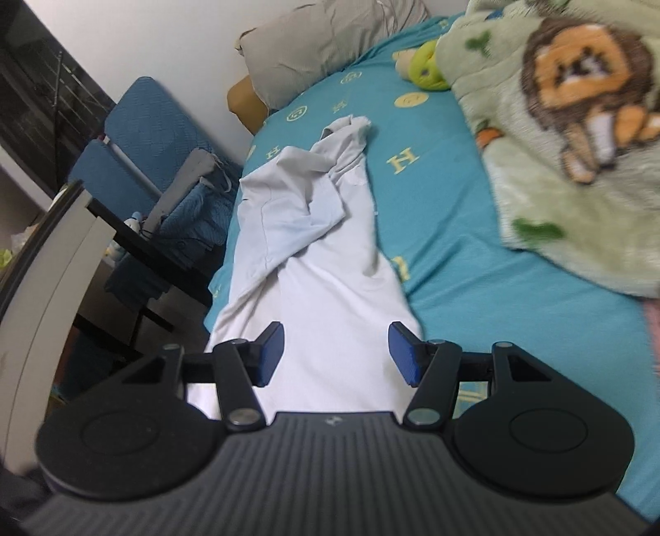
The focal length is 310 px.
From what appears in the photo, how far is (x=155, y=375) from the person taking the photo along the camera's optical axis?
0.240ft

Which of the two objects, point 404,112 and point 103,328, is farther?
point 103,328

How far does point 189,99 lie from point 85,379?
1.372 meters

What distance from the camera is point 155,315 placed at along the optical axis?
1.318m

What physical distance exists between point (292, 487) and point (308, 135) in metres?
0.729

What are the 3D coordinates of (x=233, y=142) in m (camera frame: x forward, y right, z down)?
(1.262, -0.459, -0.511)

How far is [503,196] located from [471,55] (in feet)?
0.688

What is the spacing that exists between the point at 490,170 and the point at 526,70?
12.4 centimetres

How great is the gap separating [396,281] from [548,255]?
0.143m

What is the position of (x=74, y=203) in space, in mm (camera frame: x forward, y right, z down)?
(577, -680, -139)

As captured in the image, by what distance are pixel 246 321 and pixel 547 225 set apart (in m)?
0.360

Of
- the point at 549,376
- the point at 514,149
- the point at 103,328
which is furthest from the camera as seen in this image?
the point at 103,328

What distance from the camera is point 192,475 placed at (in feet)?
0.127

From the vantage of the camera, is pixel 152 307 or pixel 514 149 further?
pixel 152 307

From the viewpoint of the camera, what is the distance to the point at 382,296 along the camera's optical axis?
0.917ft

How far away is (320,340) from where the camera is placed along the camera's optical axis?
29.6 cm

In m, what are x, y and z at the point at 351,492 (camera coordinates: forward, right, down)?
(0.039, 0.003, 0.038)

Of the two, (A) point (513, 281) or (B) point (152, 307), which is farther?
(B) point (152, 307)

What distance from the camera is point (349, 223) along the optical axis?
383 mm

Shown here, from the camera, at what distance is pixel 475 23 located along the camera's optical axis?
0.309 meters

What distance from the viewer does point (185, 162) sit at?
1206 millimetres

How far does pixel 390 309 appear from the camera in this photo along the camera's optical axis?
26.9 centimetres

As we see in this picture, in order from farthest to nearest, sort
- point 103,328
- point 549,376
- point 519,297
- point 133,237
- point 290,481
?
point 103,328 > point 133,237 > point 519,297 > point 549,376 > point 290,481
